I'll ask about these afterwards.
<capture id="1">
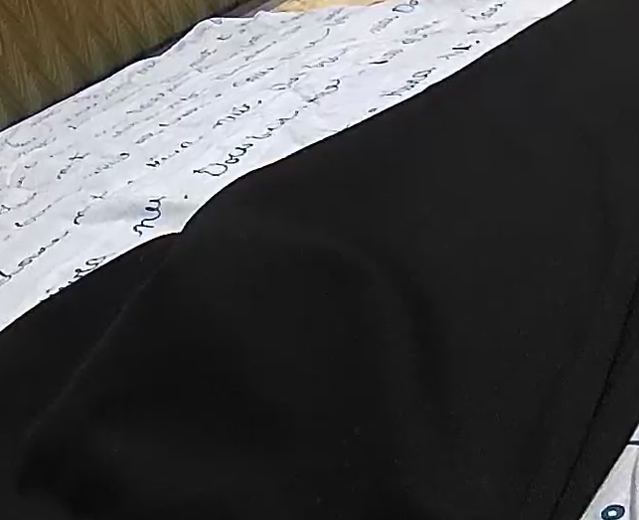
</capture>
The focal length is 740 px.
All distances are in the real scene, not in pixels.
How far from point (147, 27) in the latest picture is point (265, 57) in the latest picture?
85.9 cm

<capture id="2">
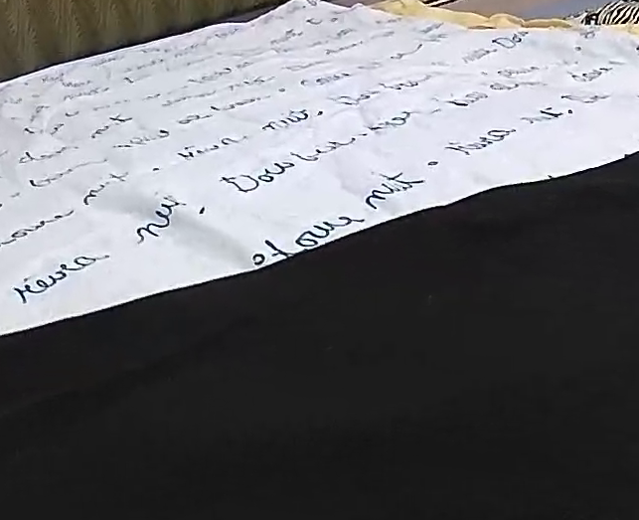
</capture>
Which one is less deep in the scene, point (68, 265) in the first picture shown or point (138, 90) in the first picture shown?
Point (68, 265) in the first picture shown

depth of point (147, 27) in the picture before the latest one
144.5 cm

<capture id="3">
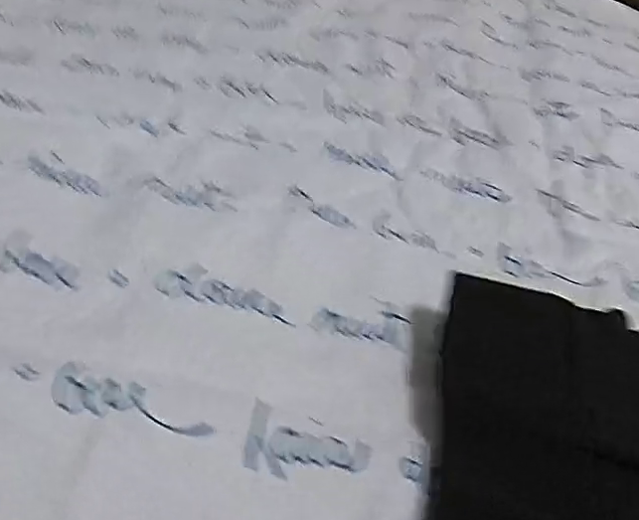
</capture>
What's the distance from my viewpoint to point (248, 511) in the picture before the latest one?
15.7 cm

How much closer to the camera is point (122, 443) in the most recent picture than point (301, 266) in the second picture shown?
5.6 cm

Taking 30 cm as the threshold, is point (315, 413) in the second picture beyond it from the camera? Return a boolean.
False

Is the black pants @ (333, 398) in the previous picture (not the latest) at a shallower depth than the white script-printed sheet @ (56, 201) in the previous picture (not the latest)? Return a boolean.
True

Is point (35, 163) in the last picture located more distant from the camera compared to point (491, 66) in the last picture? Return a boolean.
False

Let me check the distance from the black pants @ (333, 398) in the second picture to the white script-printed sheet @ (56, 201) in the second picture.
26.0 cm

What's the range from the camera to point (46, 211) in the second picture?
37.5 cm

